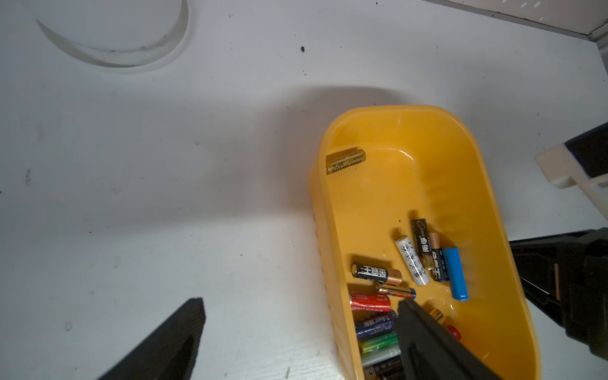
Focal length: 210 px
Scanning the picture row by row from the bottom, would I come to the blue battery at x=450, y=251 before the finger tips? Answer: no
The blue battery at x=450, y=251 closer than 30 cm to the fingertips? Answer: yes
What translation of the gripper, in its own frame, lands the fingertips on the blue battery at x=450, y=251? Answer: 15.4 cm right, 6.6 cm down, 10.5 cm forward
